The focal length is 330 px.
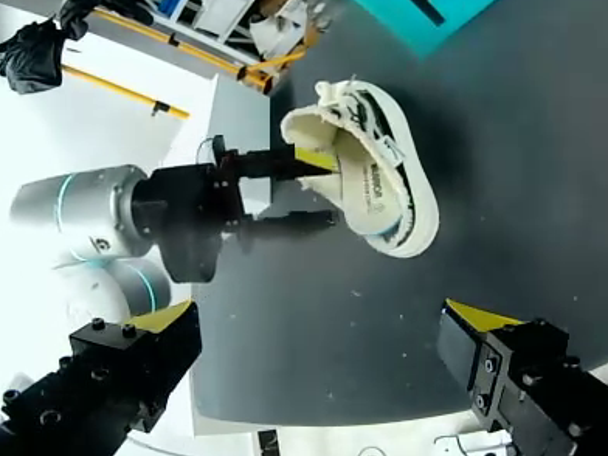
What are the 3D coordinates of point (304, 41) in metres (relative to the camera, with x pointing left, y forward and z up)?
(0.009, 2.125, 1.362)

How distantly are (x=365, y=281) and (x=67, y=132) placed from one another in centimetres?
189.2

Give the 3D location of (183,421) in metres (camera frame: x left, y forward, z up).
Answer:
(0.493, 1.105, -0.797)

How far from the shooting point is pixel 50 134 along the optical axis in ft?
4.57

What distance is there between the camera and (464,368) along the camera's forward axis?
89 millimetres

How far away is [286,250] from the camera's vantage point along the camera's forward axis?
52.4 cm

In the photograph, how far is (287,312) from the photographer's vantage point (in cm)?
48.4

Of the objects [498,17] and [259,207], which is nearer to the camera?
[498,17]

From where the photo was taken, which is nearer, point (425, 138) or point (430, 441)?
point (425, 138)

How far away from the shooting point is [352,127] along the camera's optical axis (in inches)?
11.70

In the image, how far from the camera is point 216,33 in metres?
2.12

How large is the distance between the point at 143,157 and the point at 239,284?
4.872ft

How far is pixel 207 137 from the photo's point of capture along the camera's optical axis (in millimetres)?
555

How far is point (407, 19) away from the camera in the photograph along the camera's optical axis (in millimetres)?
314

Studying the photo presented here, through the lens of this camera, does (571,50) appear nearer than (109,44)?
Yes

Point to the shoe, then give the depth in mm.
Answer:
(368, 174), 324 mm

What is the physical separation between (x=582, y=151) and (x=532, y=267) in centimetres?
11.1

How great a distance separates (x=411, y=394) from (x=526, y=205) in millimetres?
214
